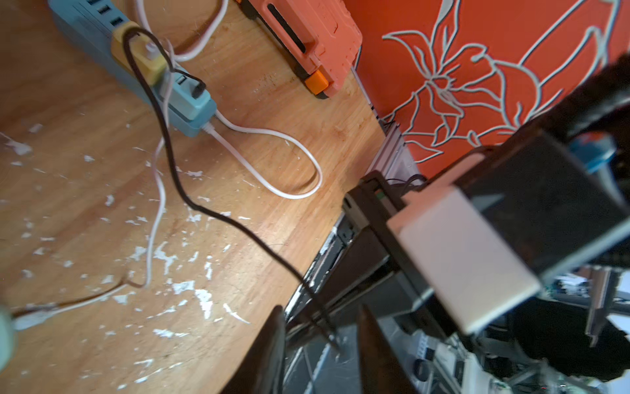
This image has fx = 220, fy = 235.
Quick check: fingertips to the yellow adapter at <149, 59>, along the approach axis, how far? 18.2 centimetres
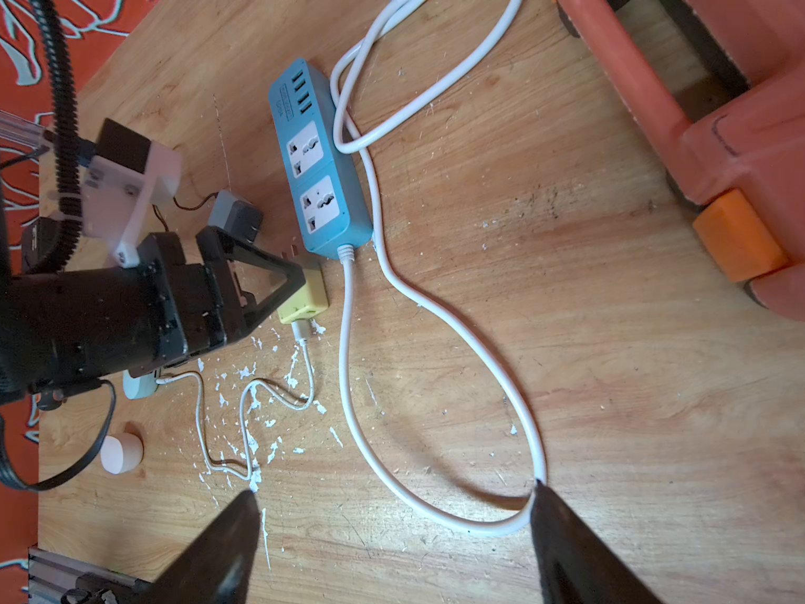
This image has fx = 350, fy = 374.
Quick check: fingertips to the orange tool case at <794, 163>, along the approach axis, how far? 7.8 centimetres
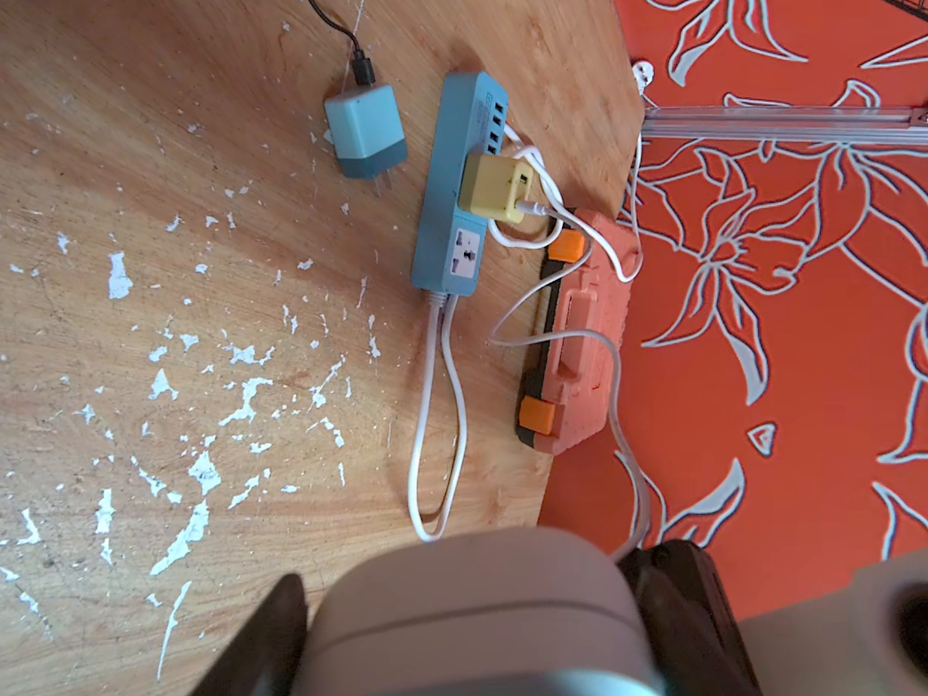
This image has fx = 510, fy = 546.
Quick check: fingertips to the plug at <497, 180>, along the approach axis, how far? 30.1 centimetres
